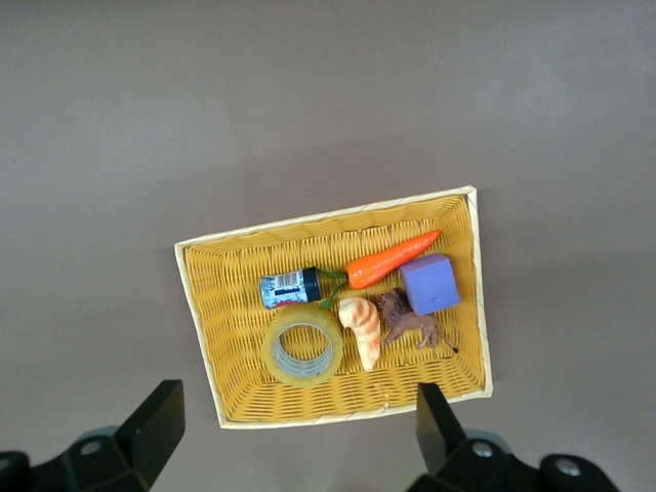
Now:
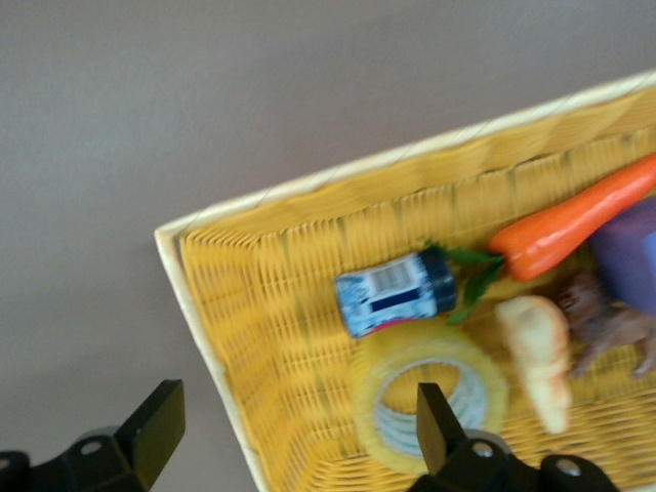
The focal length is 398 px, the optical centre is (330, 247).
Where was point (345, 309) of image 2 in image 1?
[262, 292]
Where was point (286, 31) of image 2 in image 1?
[250, 151]
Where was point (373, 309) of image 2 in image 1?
[276, 294]
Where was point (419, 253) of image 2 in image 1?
[304, 269]
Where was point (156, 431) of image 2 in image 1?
on the gripper
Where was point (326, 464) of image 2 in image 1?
[251, 385]
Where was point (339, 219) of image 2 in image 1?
[268, 247]
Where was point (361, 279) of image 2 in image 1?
[273, 278]
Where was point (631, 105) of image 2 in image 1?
[404, 209]
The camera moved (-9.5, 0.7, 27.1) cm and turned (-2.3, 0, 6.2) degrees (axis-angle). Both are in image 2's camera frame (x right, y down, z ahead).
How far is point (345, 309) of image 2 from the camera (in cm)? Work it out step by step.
Match in image 1: (262, 292)
Lens distortion: small
With the camera's turn undone = (262, 292) rotated by (2.3, 0, -6.2) degrees = (267, 283)
Disparity in x = 267 - 345 = -78 px
Pixels from centre = 267 - 330 = -63 px
Depth = (focal length * move right - pixels from centre * move ahead) / disparity = (398 * (-9.5) - (-63) * 27.1) / (-78) = (-3781 - (-1707.3)) / (-78) = -2073.7 / (-78) = 26.6 cm
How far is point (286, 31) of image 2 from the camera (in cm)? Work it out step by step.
Match in image 1: (250, 151)
Lens distortion: small
With the camera's turn undone = (250, 151) rotated by (2.3, 0, -6.2) degrees = (238, 143)
Disparity in y = 143 - 31 = 112 px
Pixels from centre = 143 - 247 = -104 px
Depth = (focal length * move down - pixels from centre * move ahead) / disparity = (398 * 0.7 - (-104) * 27.1) / 112 = (278.6 - (-2818.4)) / 112 = 3097 / 112 = 27.7 cm
